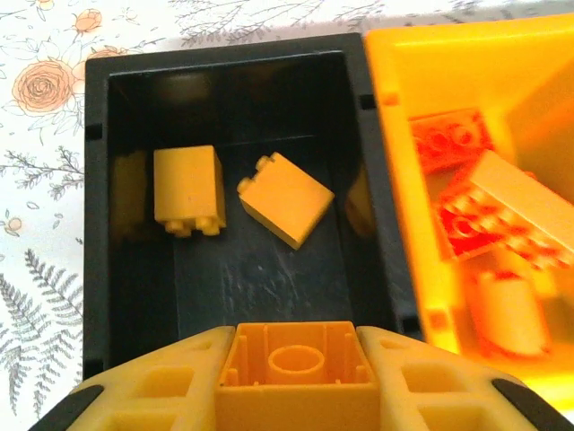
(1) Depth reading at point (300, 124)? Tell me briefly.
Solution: 20.5 cm.
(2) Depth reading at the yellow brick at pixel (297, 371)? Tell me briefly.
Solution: 8.1 cm.
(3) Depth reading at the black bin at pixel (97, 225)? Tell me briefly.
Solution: 13.1 cm.
